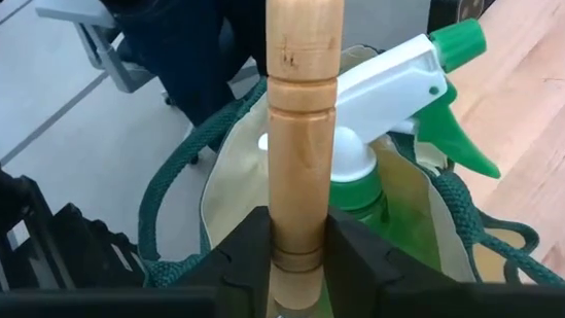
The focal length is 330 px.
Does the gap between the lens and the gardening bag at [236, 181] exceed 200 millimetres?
Nope
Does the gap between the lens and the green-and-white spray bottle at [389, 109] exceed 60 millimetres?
Yep
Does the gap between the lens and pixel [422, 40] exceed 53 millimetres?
Yep
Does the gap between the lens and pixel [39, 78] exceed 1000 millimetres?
Yep
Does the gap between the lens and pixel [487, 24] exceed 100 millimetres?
Yep
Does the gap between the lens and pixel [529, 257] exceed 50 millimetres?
Yep
